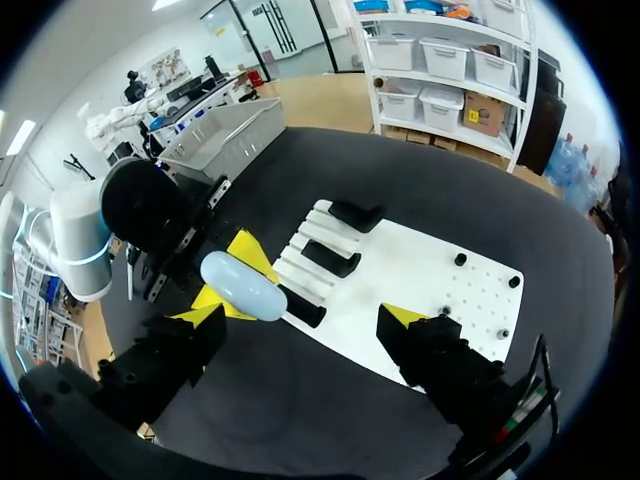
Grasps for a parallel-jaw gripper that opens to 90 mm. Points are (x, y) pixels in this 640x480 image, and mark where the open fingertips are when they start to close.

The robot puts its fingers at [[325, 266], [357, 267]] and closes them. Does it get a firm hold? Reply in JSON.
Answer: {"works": false, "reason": "too_narrow"}

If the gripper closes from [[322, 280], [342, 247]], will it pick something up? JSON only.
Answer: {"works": true}

